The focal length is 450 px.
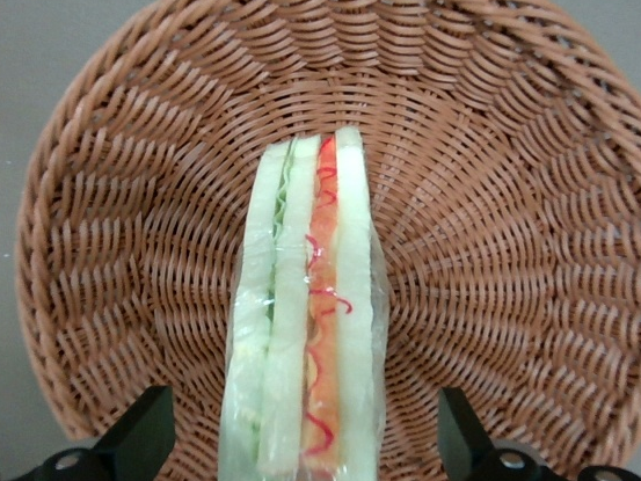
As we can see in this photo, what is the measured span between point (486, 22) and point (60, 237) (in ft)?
0.669

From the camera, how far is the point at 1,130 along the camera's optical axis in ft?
0.824

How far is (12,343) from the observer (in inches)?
10.78

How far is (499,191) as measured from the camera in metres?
0.218

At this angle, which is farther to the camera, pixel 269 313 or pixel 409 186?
pixel 409 186

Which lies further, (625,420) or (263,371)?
(625,420)

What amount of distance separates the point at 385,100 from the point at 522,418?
6.99 inches

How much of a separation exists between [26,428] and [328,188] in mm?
254

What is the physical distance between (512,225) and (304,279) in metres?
0.120

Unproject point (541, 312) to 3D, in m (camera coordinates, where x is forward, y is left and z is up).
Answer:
(0.227, -0.115, -0.037)

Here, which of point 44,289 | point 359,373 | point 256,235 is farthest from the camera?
point 44,289

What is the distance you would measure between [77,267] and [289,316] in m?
0.125

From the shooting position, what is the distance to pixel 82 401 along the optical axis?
8.69 inches

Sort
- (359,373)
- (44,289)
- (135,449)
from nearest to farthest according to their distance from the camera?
1. (135,449)
2. (359,373)
3. (44,289)

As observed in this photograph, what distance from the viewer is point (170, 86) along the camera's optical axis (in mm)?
201

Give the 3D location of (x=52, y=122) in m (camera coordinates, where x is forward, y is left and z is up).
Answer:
(0.192, 0.111, 0.049)

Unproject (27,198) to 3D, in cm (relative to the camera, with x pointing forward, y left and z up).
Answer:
(19.9, 12.6, 1.8)

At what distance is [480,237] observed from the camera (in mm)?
223

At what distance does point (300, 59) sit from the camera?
0.702 ft

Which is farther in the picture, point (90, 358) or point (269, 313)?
point (90, 358)

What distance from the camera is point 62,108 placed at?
0.623 ft

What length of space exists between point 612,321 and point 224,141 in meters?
0.203

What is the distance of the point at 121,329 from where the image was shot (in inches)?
9.43
